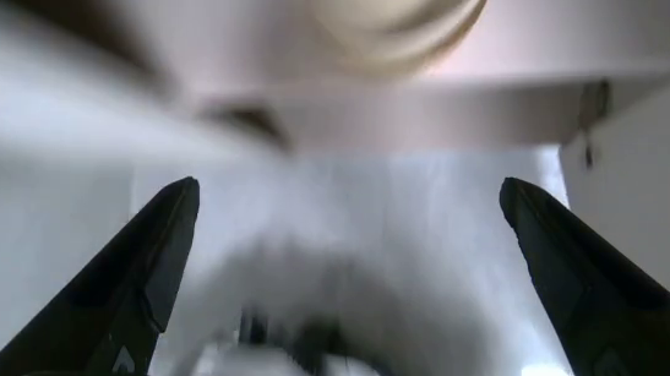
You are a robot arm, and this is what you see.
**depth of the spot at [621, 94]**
14.3 inches.

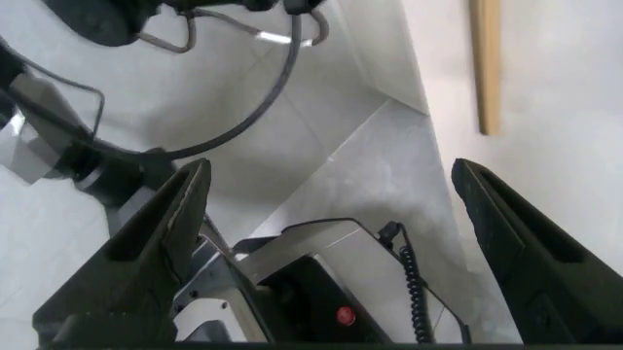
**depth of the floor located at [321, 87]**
32.6 inches.

